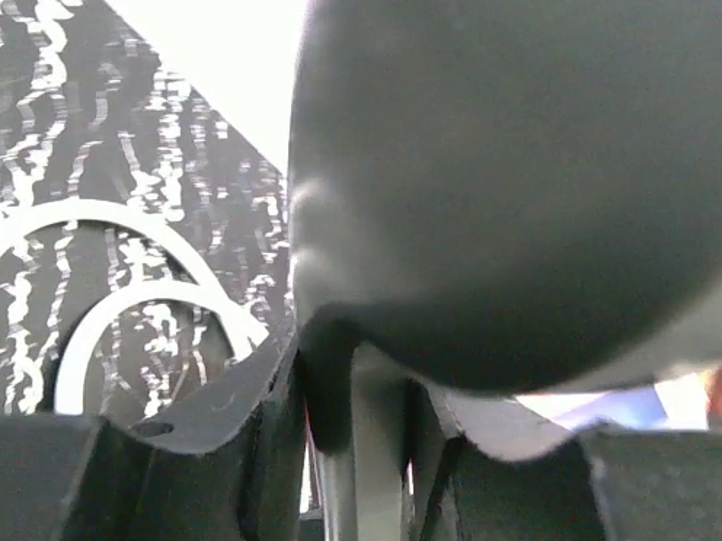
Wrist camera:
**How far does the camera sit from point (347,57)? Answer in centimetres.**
approximately 7.5 centimetres

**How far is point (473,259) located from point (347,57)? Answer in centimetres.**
approximately 3.3 centimetres

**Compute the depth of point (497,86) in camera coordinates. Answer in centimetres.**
approximately 6.0 centimetres

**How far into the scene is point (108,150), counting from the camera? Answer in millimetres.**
approximately 474 millimetres

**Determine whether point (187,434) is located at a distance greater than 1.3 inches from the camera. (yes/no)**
yes

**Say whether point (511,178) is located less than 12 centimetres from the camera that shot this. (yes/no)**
yes

